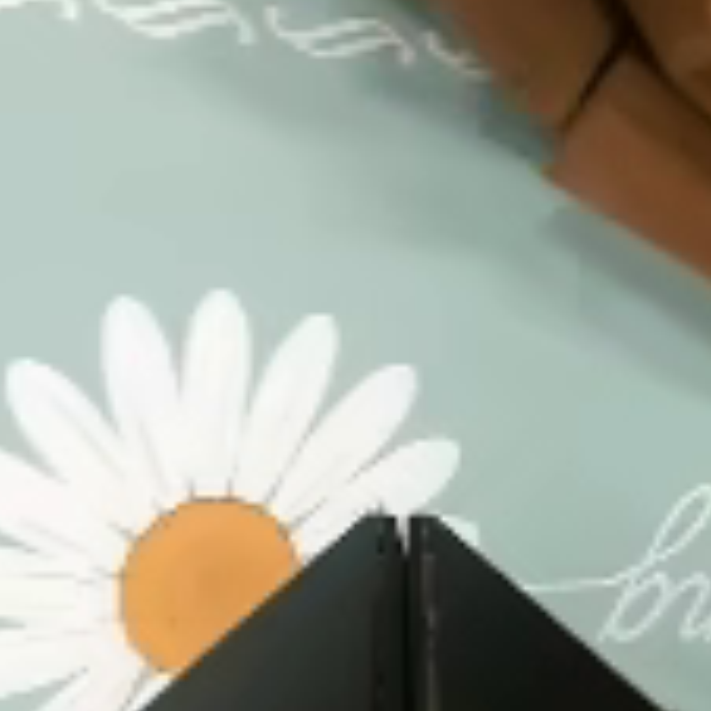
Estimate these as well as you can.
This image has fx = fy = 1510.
If you stretched a string from the surface at (x=412, y=386) straight to the surface at (x=198, y=475), how long would it be? 49mm
If you stretched a string from the surface at (x=556, y=223) straight to the surface at (x=72, y=110), how long would it be? 107mm
If you stretched a string from the surface at (x=40, y=223) straight to the surface at (x=273, y=122), how long would it be? 50mm
the surface at (x=28, y=22) vs the surface at (x=556, y=223), which is further away the surface at (x=556, y=223)
Tell me the distance from the camera to the surface at (x=40, y=223). 285mm
How far off is the surface at (x=198, y=475) from whoever took this picture? 302mm
Need depth of the surface at (x=72, y=110) from the camera. 285mm
The surface at (x=412, y=386) — depth? 319mm
